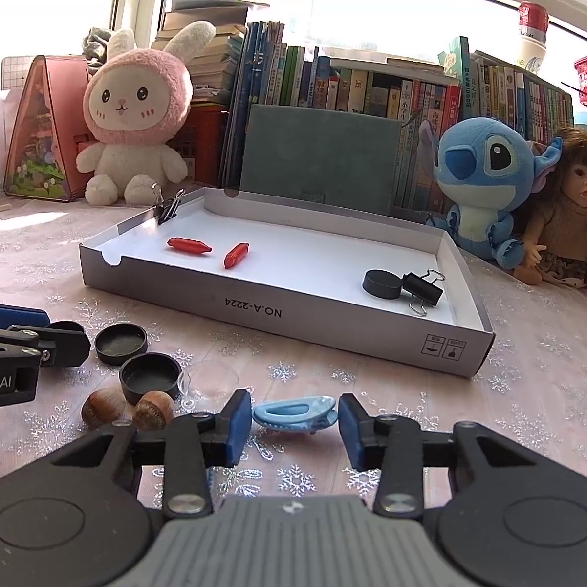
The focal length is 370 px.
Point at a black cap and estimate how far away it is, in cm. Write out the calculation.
Location: (378, 283)
Endpoints: (363, 279), (401, 289)
Size in the image = sqrt((401 - 363)^2 + (289 - 279)^2) = 39 px
True size: about 3.3 cm
Depth = focal length * true size / size in the image = 370 * 3.3 / 39 = 31.3 cm
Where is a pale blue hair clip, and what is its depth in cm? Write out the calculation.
Location: (311, 415)
Endpoints: (293, 399), (296, 432)
Size in the image = sqrt((296 - 293)^2 + (432 - 399)^2) = 33 px
True size: about 1.5 cm
Depth = focal length * true size / size in the image = 370 * 1.5 / 33 = 16.8 cm
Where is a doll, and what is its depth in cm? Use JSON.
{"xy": [568, 232], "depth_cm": 38.8}
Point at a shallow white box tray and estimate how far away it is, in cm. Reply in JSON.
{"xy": [294, 263], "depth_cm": 33.2}
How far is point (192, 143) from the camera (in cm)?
53.6
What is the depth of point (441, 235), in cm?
39.0
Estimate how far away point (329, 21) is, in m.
0.606
